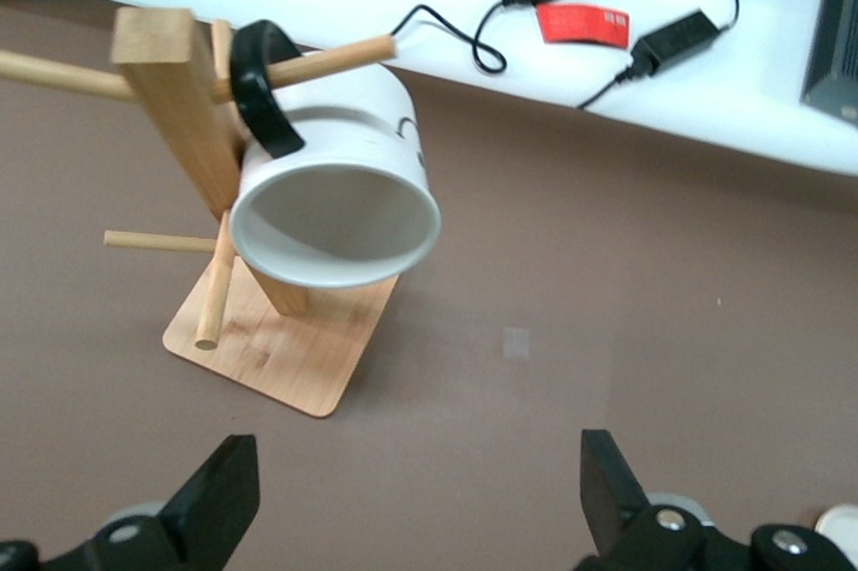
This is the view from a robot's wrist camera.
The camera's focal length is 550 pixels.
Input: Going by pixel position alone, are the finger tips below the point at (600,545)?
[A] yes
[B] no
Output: [B]
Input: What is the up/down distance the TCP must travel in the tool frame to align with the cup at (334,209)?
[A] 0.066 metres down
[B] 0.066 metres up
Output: [B]
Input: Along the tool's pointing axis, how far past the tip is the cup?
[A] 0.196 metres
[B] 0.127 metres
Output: [B]
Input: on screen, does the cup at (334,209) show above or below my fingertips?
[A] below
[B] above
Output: [B]
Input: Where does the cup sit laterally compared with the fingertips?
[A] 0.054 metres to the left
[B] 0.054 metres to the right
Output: [A]
